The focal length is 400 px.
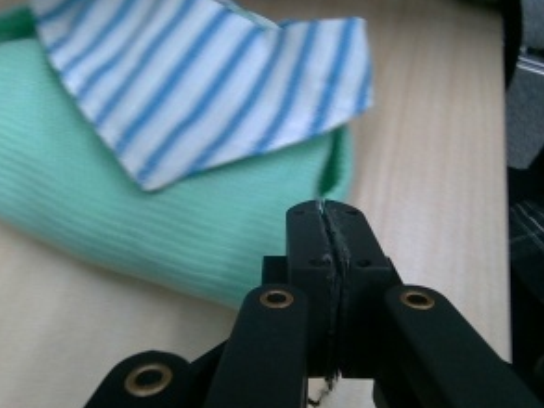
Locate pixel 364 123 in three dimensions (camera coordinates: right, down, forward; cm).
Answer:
(4.4, -3.8, 19.1)

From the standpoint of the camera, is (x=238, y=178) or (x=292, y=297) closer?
(x=292, y=297)

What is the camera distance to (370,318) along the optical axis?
75mm

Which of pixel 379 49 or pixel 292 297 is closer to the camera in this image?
pixel 292 297

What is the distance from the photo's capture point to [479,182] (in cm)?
18.3

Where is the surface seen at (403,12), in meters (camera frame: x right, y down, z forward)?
(0.076, -0.111, 0.230)

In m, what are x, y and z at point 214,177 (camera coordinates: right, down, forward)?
(-0.020, -0.009, 0.143)

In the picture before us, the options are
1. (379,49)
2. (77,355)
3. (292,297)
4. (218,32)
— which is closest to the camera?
(292,297)

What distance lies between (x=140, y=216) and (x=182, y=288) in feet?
0.093

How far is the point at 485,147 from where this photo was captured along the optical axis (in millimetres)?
193

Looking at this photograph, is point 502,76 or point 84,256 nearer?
point 84,256

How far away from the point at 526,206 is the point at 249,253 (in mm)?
224

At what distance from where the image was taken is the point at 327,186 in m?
0.161

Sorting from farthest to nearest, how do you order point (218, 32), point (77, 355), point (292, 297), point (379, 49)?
point (379, 49) → point (218, 32) → point (77, 355) → point (292, 297)

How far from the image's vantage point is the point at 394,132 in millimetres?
191

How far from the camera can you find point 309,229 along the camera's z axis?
0.091 metres

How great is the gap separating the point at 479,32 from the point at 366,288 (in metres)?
0.219

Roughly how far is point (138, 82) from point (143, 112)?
13mm

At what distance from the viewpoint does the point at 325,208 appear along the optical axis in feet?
0.326

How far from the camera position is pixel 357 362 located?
0.076m

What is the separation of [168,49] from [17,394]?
13.0 centimetres

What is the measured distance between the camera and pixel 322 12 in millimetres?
223

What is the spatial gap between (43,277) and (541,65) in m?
1.345
